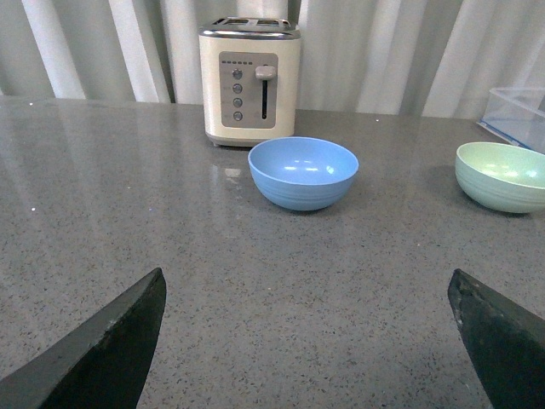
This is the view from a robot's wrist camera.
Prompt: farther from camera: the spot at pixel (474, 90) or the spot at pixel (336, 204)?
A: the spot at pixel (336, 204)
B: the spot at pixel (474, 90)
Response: B

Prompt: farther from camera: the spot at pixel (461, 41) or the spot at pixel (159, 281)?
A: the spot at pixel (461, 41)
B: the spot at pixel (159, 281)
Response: A

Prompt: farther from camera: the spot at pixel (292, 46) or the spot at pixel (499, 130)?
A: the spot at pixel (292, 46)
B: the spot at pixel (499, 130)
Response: B

